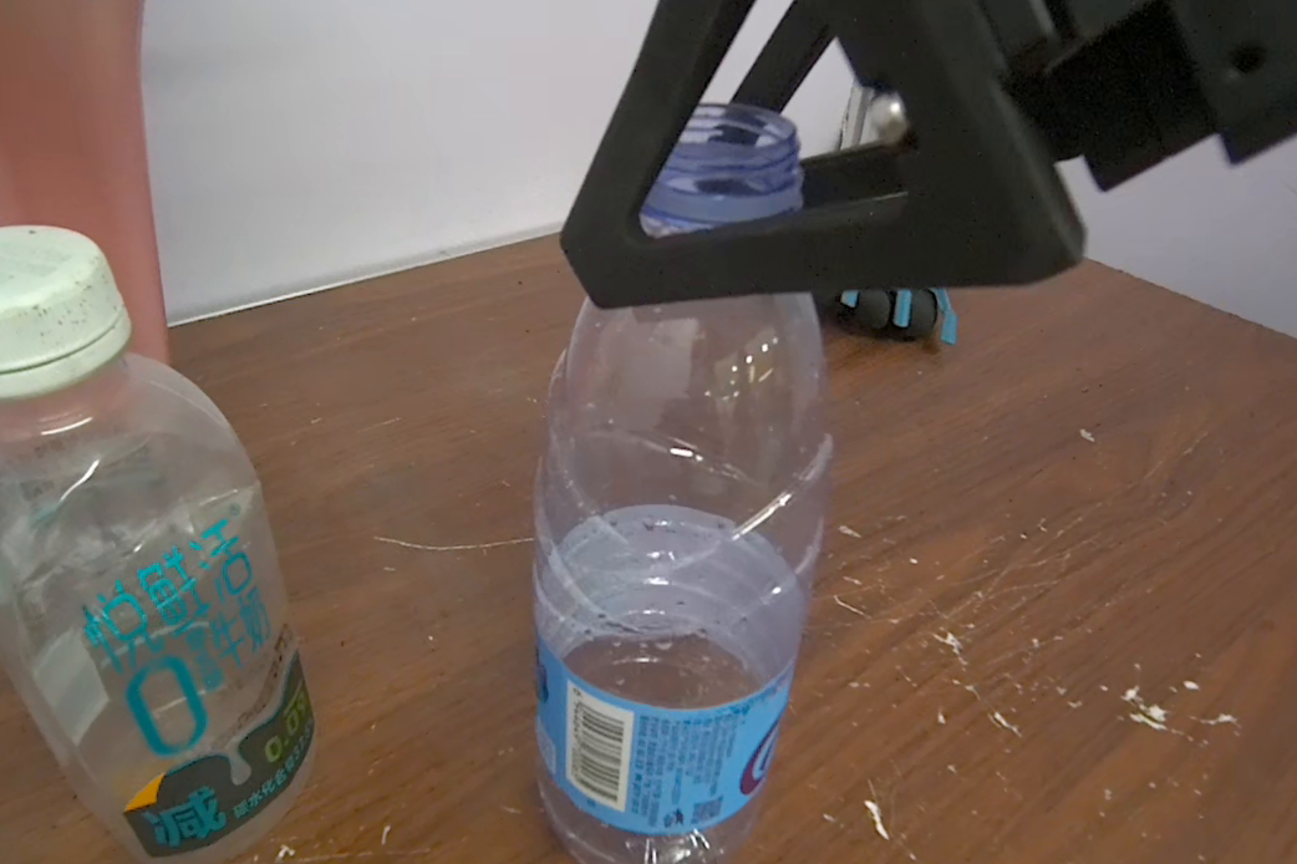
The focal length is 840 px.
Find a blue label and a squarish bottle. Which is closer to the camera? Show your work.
Blue label: at (659, 771), depth ≈ 20.7 cm
Squarish bottle: at (683, 469), depth ≈ 16.8 cm
Depths: 16.8 < 20.7
Closer: squarish bottle
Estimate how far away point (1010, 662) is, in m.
0.321
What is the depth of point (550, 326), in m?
0.516
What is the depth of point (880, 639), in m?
0.328
